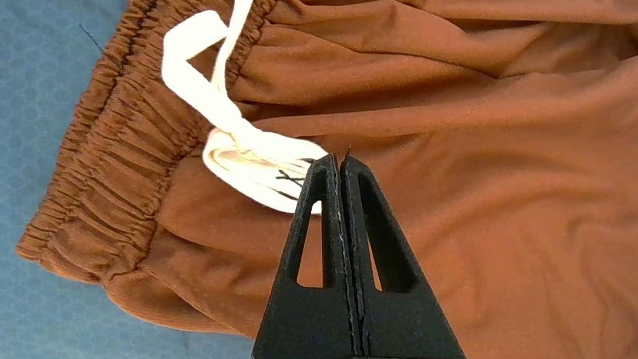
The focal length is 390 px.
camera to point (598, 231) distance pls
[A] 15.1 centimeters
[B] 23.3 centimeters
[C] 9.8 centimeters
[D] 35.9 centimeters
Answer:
B
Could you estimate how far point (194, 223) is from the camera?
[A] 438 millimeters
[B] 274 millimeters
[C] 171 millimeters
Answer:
C
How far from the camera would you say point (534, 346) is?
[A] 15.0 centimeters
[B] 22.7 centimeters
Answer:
B
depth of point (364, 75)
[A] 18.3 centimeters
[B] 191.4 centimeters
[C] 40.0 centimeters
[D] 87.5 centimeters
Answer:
A
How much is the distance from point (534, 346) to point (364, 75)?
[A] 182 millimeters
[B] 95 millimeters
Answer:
A
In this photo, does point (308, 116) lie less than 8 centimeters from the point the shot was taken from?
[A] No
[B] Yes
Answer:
A
